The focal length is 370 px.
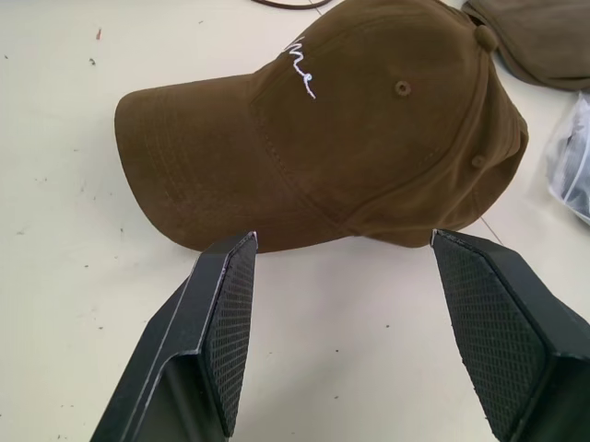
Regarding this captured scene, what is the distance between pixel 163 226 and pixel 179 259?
0.062ft

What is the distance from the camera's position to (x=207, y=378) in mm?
61

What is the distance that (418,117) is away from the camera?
6.66 inches

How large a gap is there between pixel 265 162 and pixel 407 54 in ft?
0.28

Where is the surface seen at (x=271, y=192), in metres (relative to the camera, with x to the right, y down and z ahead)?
(-0.010, -0.015, 0.193)

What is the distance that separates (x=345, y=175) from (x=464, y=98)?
0.07 m

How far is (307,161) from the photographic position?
189mm

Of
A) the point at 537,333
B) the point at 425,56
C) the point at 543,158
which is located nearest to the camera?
the point at 537,333

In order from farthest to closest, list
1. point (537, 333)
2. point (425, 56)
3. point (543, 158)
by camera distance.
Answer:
1. point (543, 158)
2. point (425, 56)
3. point (537, 333)

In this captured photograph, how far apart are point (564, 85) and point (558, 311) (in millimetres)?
454

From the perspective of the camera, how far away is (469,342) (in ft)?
0.26

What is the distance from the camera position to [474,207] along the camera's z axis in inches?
8.14

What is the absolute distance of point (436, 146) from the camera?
17.4 centimetres

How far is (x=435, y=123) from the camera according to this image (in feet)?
0.56

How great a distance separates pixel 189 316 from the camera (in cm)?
6.4

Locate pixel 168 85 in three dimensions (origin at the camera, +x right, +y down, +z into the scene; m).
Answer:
(-0.085, -0.094, 0.251)

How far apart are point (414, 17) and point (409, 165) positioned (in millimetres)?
68

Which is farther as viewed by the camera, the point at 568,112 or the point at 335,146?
the point at 568,112

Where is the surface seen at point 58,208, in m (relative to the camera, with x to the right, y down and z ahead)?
(-0.122, -0.006, 0.190)

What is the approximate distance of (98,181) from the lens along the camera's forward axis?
0.20 m

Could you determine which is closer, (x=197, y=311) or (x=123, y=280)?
(x=197, y=311)

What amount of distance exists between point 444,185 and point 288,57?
105 mm

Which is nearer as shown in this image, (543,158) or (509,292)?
(509,292)
